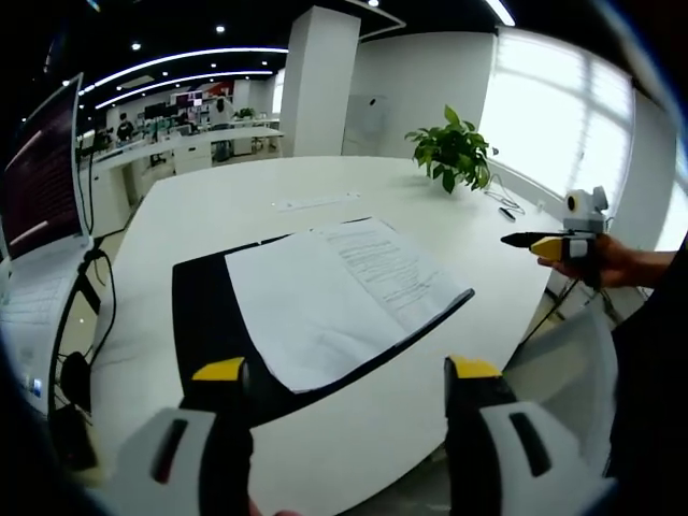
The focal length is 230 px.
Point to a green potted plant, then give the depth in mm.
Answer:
(452, 151), 789 mm

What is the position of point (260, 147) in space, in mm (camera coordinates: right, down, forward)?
(-1960, -2502, 4468)

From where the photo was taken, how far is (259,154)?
4.286 meters

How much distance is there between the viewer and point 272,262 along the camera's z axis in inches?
15.18

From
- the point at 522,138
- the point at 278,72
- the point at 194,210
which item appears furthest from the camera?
the point at 278,72

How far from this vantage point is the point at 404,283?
1.233ft

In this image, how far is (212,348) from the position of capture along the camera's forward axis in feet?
0.775

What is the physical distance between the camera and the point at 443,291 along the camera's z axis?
36.2cm

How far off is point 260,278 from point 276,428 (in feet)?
0.767

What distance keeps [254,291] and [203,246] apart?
185 mm

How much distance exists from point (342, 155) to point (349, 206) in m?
3.481

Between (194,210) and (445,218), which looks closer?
(194,210)

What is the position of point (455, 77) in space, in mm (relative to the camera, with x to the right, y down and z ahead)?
(1282, -2124, 1809)

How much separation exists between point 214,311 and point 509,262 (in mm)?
685

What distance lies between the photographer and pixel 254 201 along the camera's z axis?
59.3cm

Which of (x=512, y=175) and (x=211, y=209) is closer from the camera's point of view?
(x=211, y=209)

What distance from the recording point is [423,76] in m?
2.108

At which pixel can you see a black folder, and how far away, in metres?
(210,312), 0.281 metres

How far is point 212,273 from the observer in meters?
0.345
